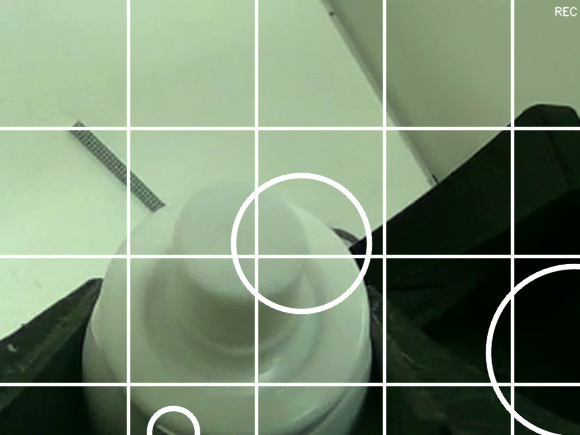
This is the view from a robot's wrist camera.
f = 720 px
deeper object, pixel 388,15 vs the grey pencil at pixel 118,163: pixel 388,15
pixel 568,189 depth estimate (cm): 14.3
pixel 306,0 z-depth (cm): 67.5
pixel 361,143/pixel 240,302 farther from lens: pixel 361,143
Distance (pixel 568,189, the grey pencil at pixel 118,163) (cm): 38.6
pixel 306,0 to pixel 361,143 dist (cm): 14.4
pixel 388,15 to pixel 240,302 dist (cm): 71.5
